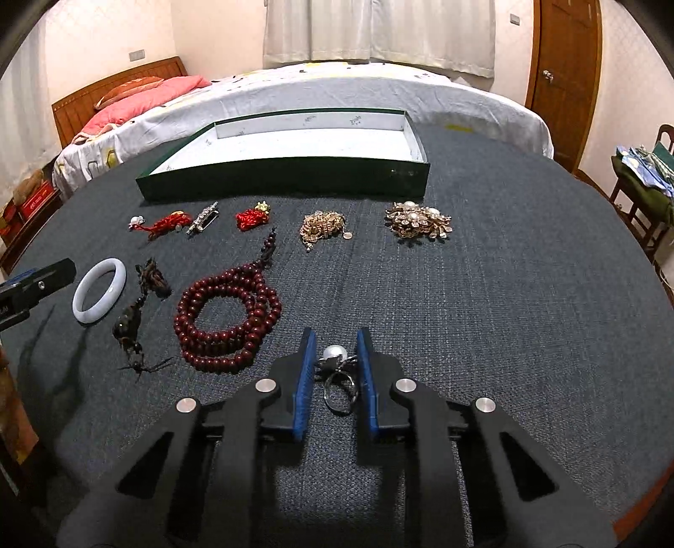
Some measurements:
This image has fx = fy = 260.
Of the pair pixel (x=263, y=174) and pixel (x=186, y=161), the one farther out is pixel (x=186, y=161).
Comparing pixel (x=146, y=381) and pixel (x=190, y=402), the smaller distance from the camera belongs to pixel (x=190, y=402).
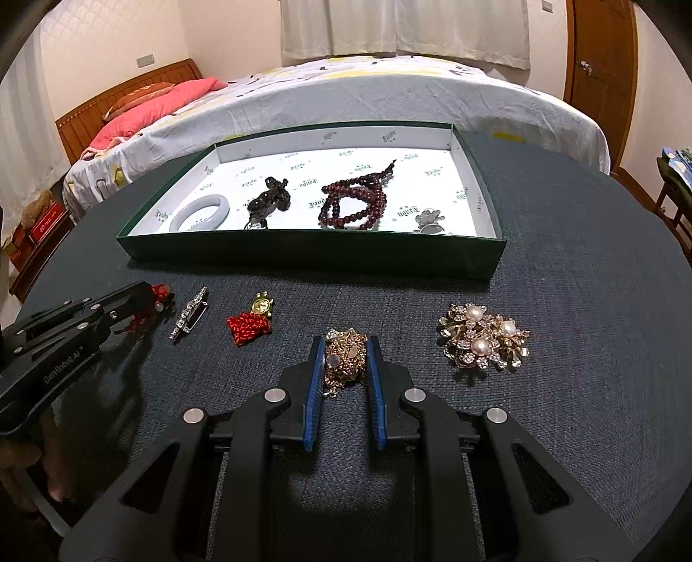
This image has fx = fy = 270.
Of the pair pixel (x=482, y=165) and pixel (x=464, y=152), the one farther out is pixel (x=482, y=165).
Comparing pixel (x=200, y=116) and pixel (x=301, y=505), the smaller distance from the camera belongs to pixel (x=301, y=505).
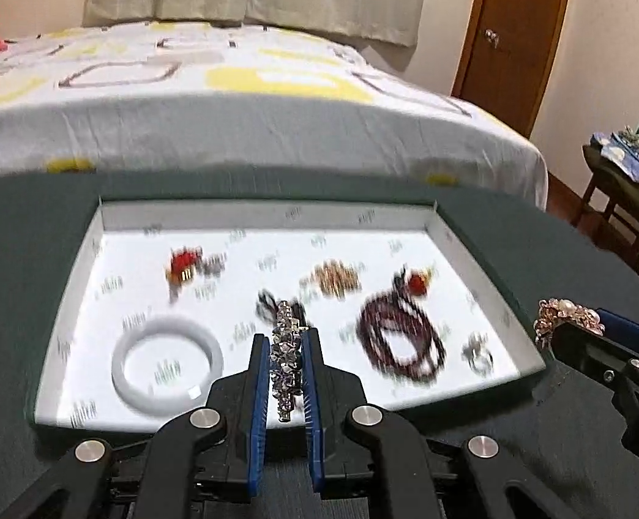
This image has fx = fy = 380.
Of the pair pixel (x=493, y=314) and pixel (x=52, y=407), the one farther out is pixel (x=493, y=314).
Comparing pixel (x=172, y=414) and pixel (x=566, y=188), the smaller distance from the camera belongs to pixel (x=172, y=414).
